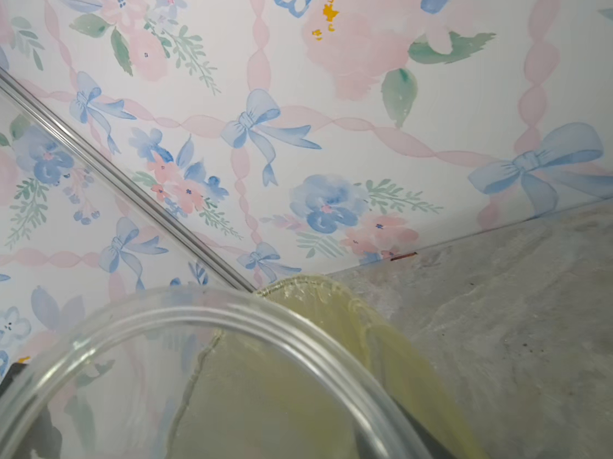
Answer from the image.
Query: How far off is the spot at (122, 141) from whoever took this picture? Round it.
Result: The scene depth at the spot at (122, 141) is 77 centimetres.
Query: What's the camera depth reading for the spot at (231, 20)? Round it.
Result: Seen from the camera, the spot at (231, 20) lies at a depth of 54 centimetres.
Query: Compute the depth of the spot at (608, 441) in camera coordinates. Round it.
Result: The range from the camera to the spot at (608, 441) is 45 centimetres.
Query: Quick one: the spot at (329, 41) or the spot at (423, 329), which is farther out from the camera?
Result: For the spot at (423, 329) versus the spot at (329, 41), the deeper object is the spot at (423, 329).
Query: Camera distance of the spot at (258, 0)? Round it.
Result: The camera sees the spot at (258, 0) at a depth of 52 centimetres.
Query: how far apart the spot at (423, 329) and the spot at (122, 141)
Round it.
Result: The estimated distance from the spot at (122, 141) to the spot at (423, 329) is 69 centimetres.
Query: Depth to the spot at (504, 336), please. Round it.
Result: The picture puts the spot at (504, 336) at a depth of 57 centimetres.
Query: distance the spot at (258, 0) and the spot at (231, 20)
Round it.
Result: Taking depth into account, the spot at (258, 0) and the spot at (231, 20) are 5 centimetres apart.
